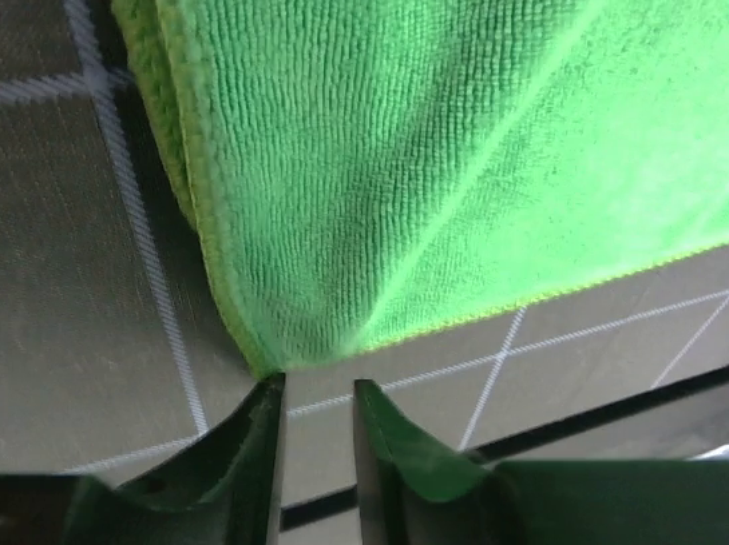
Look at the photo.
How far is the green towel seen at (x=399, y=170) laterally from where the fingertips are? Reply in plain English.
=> 1.7 cm right to line up with the green towel.
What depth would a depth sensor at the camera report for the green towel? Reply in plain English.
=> The depth is 10.0 cm.
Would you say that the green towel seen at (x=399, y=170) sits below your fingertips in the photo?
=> No.
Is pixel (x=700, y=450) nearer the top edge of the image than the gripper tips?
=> No.
